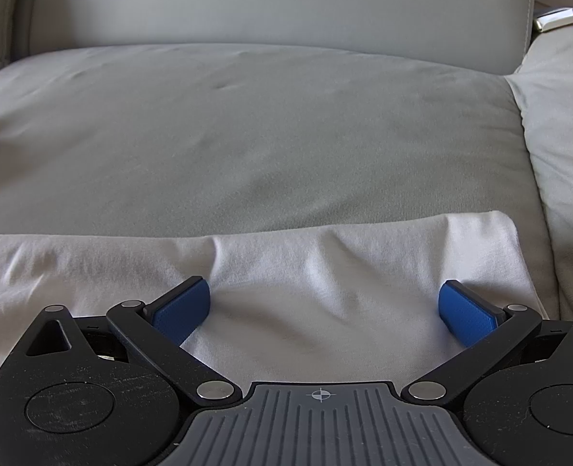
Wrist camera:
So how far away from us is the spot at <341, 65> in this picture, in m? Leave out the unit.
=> 0.350
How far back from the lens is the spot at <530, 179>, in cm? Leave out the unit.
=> 22.5
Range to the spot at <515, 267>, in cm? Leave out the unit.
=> 12.6
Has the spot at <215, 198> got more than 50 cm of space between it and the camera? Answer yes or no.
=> no
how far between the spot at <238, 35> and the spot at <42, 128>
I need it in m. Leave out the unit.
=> 0.258
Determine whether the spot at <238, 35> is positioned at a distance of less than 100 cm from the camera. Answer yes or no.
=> yes
